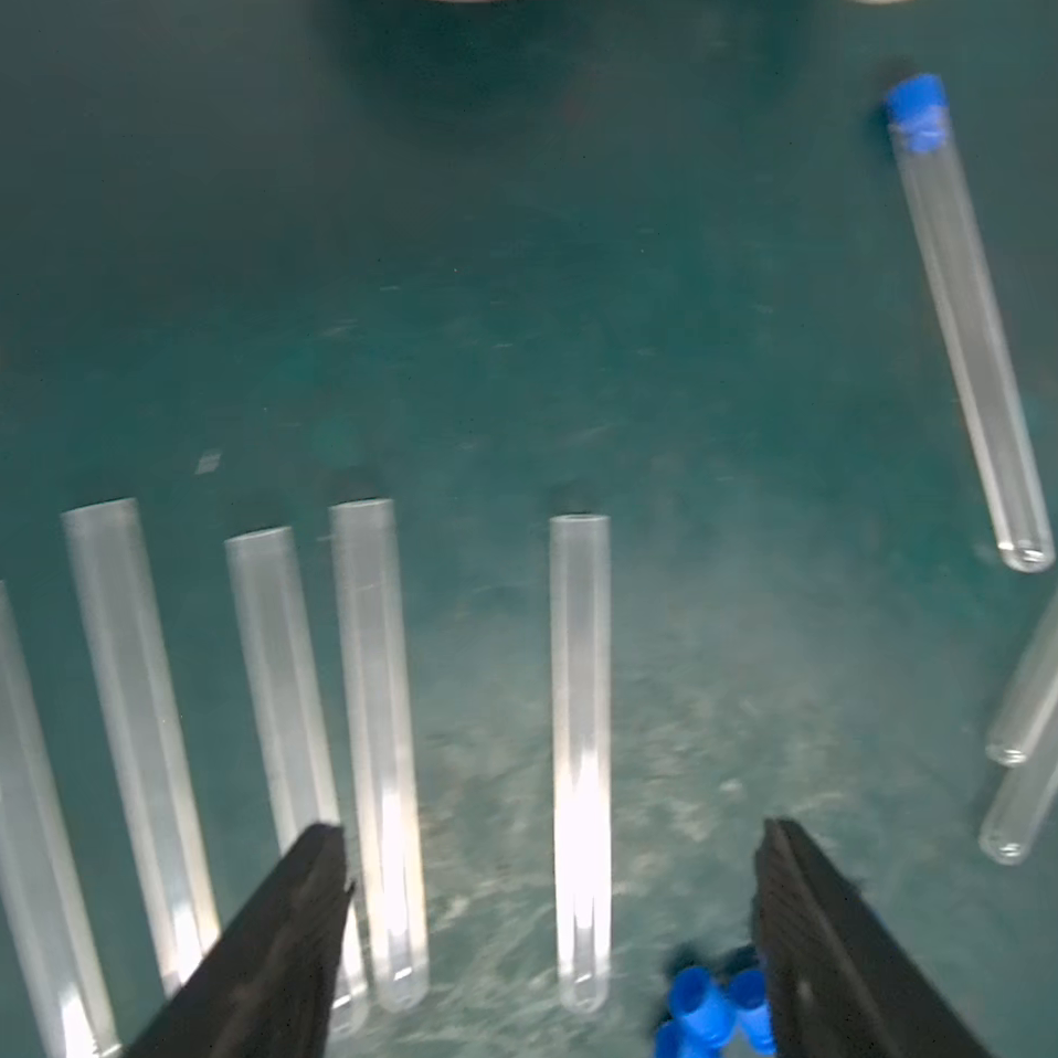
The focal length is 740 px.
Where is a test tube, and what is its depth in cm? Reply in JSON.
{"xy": [926, 149], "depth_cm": 24.9}
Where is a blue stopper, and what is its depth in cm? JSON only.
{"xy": [705, 1014], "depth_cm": 23.7}
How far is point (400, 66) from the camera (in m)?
0.231
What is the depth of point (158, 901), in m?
0.226
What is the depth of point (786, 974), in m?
0.082
